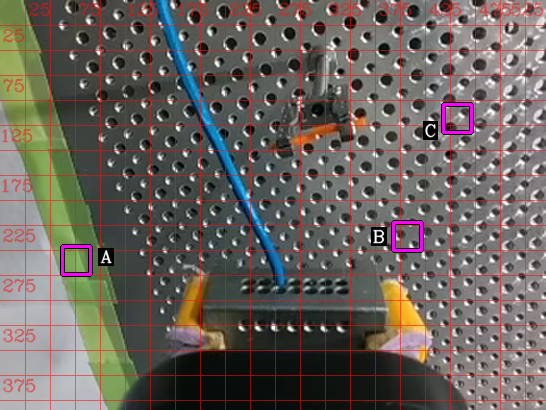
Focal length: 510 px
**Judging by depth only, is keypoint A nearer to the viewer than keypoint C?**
No.

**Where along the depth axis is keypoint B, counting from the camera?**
Depth: 40.0 cm.

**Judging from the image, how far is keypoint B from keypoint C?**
Roughly 9.8 cm.

